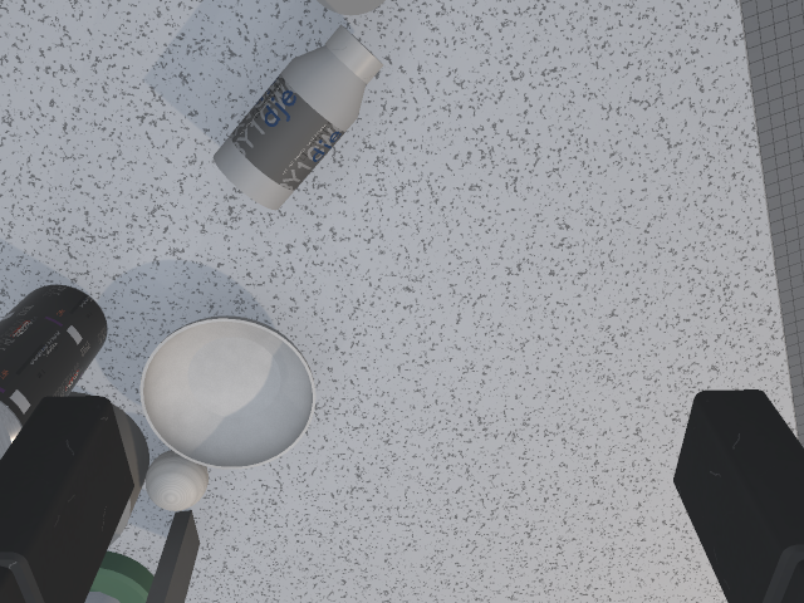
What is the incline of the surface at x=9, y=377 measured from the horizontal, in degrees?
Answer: 90
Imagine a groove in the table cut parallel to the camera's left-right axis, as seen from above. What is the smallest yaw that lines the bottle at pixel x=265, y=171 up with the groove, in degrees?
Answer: 47
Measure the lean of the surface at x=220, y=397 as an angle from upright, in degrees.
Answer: 90
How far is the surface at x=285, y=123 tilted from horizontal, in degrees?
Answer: 13
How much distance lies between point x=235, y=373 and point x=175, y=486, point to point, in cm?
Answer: 8
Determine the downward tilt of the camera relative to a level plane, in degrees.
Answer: 67
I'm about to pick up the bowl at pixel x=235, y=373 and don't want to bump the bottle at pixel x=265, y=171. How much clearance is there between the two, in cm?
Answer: 7
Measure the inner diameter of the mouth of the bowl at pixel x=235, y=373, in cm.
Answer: 10
